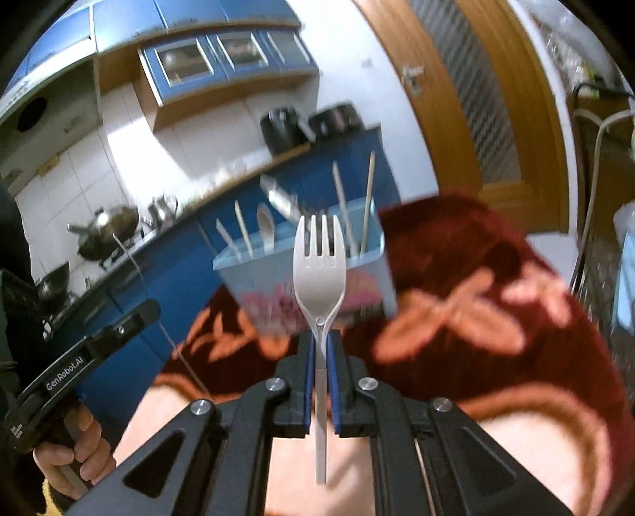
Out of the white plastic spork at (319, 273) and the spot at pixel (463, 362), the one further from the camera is the spot at pixel (463, 362).
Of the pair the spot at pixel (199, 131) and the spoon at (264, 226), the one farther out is the spot at pixel (199, 131).
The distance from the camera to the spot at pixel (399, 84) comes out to 103.3 centimeters.
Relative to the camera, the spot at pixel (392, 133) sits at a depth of 129.3 centimeters.
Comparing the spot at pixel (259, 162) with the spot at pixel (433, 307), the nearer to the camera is the spot at pixel (433, 307).
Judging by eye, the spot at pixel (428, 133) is 99.3 centimeters from the camera.
